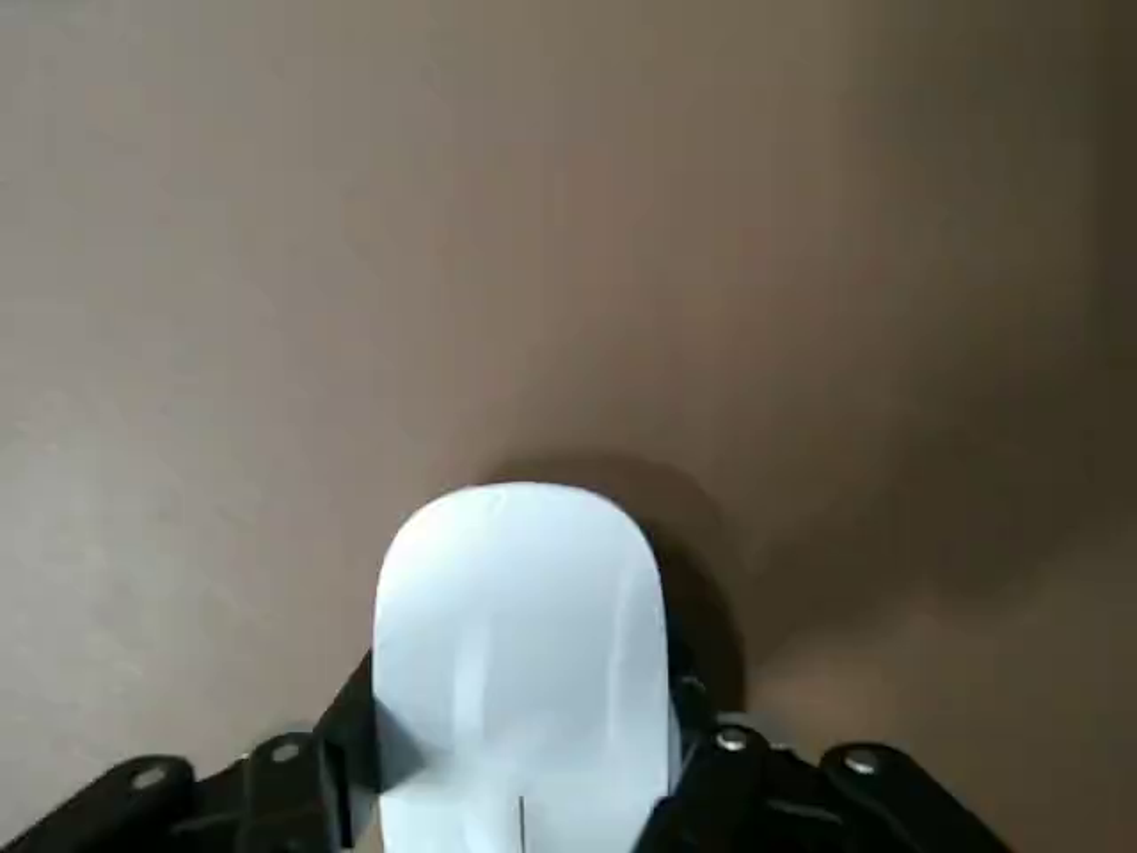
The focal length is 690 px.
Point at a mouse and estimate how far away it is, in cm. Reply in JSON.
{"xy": [519, 649], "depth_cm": 13.6}
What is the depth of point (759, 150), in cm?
14.2
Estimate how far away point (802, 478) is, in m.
0.15
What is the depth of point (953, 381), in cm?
14.9
